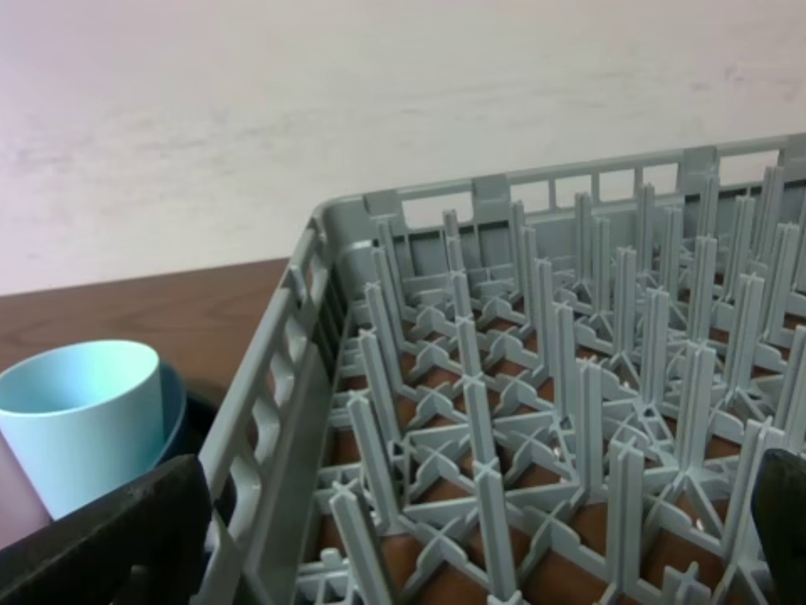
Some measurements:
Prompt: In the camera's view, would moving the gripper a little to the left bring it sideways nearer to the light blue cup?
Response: yes

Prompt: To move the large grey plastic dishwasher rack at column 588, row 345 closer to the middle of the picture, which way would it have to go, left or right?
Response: left

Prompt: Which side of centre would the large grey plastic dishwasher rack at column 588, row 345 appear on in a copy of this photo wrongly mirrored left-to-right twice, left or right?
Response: right

